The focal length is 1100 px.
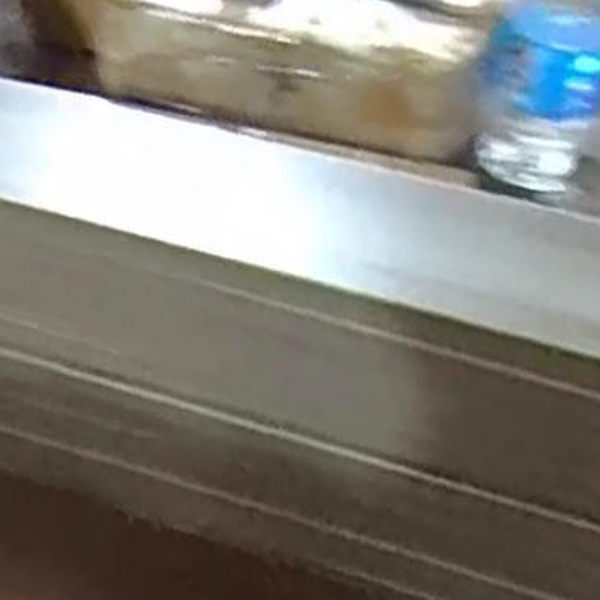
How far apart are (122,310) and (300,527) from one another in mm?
128

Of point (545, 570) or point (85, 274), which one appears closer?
point (85, 274)

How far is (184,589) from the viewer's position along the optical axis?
48.6 cm

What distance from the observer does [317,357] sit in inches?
15.29

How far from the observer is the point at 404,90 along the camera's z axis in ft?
1.99

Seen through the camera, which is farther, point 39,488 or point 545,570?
point 39,488

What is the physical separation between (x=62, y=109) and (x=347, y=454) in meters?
0.17

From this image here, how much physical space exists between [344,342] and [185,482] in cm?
12.6

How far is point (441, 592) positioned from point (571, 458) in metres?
0.09

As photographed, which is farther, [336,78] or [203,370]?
[336,78]

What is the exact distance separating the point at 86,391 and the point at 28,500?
99 millimetres

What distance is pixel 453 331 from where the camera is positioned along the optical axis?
34.7 centimetres

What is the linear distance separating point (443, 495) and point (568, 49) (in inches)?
11.28

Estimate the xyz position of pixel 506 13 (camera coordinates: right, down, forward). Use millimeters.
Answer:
(111, -155, 602)

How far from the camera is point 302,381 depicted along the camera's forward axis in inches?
15.74

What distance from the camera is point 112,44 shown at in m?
0.65

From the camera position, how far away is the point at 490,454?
40.4 cm

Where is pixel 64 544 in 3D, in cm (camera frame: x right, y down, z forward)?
(-10.8, 11.2, 49.9)

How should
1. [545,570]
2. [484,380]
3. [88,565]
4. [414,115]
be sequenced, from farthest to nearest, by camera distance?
[414,115] → [88,565] → [545,570] → [484,380]

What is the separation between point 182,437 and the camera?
0.44 m

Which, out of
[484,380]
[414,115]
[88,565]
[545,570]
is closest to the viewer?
[484,380]

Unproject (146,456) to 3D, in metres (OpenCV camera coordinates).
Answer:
(-0.065, 0.066, 0.464)

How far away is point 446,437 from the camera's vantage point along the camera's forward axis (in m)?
0.40
